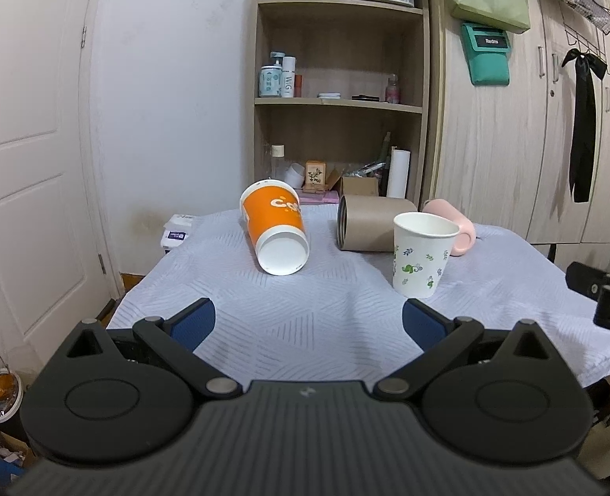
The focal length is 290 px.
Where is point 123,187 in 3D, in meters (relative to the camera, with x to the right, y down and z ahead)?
(-0.846, -0.271, 1.151)

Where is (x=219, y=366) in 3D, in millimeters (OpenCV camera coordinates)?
(-64, 89, 200)

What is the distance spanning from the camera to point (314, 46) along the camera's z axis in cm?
83.7

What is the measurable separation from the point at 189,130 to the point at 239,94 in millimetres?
252

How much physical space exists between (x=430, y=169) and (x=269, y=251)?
1.922 feet

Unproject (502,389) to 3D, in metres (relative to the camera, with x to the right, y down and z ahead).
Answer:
(0.046, 0.034, 0.051)

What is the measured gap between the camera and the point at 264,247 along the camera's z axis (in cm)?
31.6

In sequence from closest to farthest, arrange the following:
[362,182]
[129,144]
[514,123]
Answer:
[514,123] < [362,182] < [129,144]

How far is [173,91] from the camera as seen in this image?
3.226ft

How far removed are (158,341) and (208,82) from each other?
1.167 metres

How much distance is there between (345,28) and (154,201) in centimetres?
105.3

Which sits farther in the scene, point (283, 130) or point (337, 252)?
point (283, 130)

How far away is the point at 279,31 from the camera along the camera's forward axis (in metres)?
0.810

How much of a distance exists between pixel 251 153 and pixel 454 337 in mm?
755

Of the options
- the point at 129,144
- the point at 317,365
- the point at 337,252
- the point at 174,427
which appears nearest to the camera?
the point at 174,427

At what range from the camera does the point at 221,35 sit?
887mm

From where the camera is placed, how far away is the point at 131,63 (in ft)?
2.997

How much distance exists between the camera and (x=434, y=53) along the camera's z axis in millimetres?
594

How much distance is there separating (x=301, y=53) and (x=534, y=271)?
3.104 ft

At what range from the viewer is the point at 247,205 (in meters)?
0.384

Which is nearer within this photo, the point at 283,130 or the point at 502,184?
the point at 502,184

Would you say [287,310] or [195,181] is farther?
[195,181]

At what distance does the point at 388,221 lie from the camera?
0.358 m
